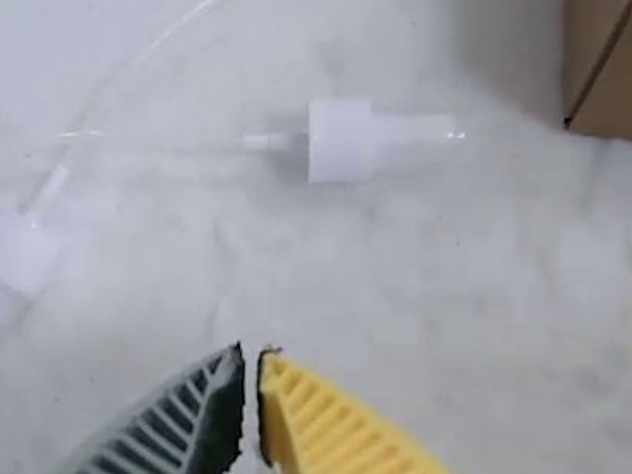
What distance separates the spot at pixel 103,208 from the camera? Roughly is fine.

202 mm

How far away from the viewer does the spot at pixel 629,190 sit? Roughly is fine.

198 mm

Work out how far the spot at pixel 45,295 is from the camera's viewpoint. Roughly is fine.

194 mm

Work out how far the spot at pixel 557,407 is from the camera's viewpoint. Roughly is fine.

176 mm

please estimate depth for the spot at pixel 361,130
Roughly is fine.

199 mm

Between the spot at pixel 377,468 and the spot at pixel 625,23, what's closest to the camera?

The spot at pixel 377,468

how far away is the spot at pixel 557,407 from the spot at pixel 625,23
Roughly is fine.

99 mm

